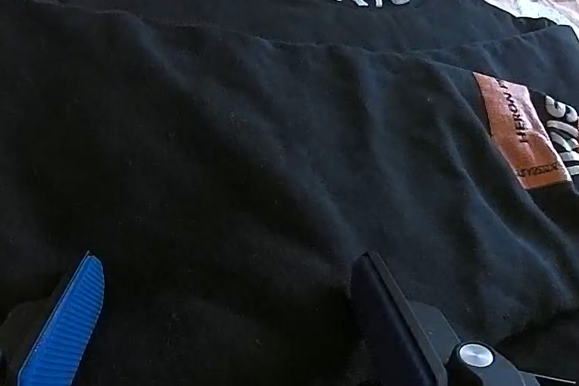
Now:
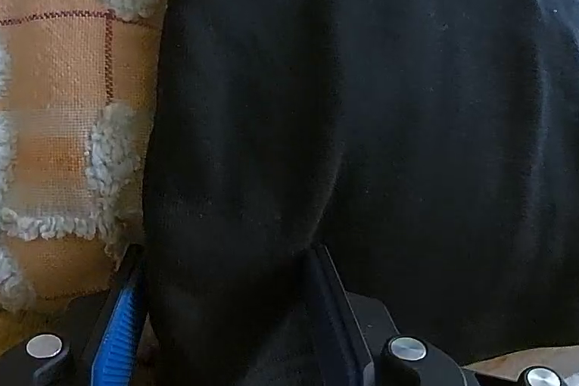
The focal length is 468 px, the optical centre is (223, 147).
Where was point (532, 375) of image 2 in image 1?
on the gripper
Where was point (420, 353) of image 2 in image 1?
on the gripper
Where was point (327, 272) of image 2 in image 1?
on the gripper
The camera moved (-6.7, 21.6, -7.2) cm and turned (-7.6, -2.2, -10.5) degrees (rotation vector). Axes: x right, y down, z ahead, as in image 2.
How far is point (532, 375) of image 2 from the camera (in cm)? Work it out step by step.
In image 1: it moves with the camera, so can't triangulate
Estimated depth ≈ 6.1 cm
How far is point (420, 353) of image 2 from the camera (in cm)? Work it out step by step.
In image 1: it moves with the camera, so can't triangulate
Estimated depth ≈ 7.1 cm
